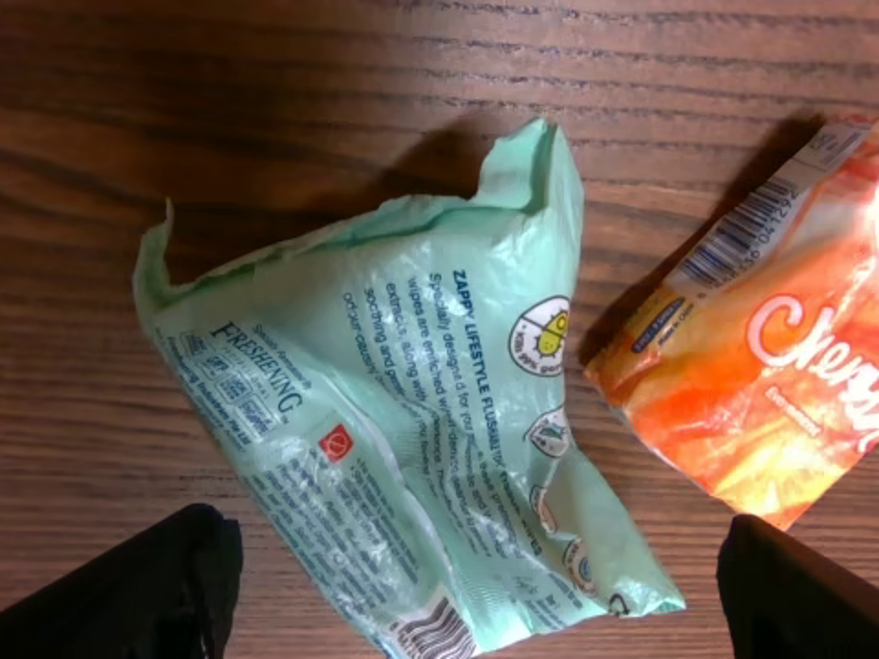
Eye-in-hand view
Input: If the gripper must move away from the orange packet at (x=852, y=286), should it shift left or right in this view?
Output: Left.
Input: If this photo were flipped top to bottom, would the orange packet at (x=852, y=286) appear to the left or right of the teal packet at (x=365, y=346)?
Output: Right.
